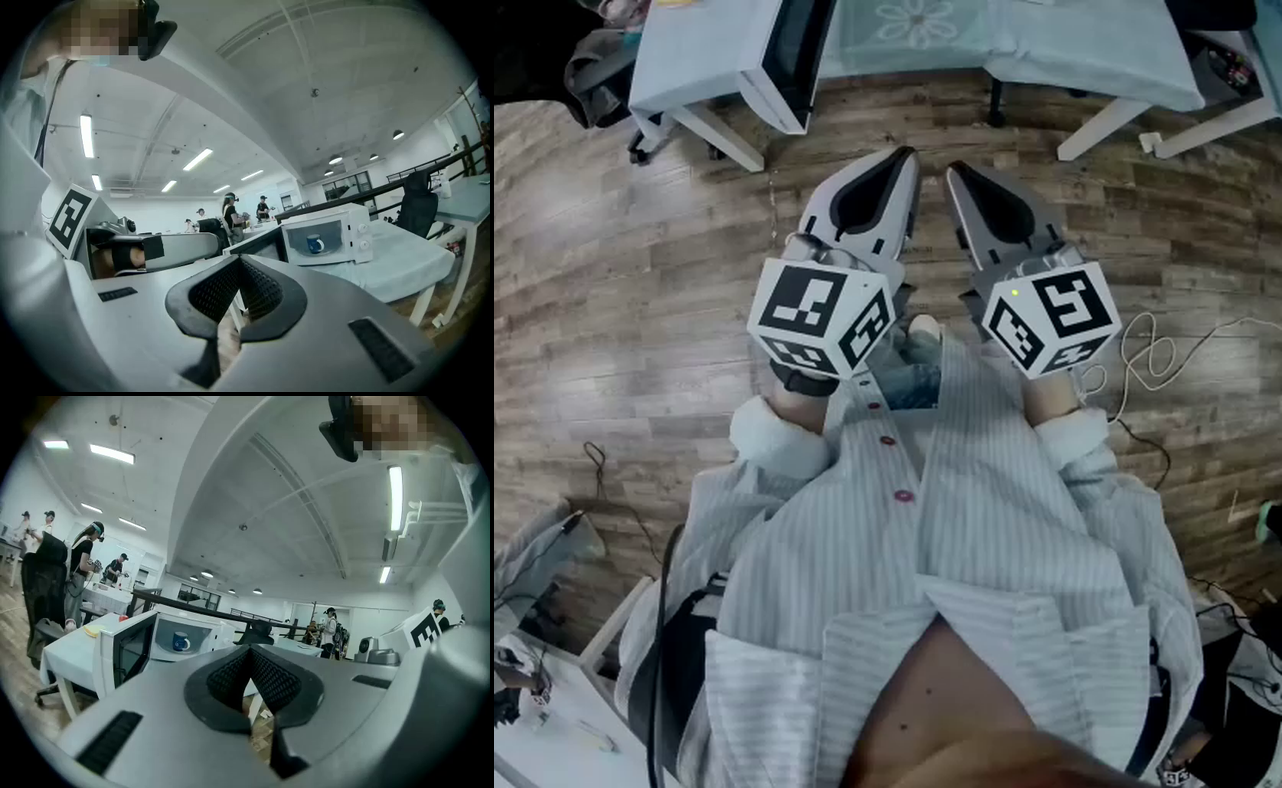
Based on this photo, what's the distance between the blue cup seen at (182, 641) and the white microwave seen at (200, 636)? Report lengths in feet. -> 0.5 feet
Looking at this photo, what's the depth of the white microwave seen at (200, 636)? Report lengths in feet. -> 2.2 feet
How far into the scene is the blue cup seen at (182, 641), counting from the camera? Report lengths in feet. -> 1.7 feet
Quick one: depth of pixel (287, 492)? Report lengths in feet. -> 6.0 feet
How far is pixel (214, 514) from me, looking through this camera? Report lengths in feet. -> 9.5 feet
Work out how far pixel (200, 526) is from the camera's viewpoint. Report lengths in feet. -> 11.1 feet
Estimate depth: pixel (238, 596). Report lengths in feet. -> 19.0 feet
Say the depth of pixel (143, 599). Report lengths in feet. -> 3.0 feet
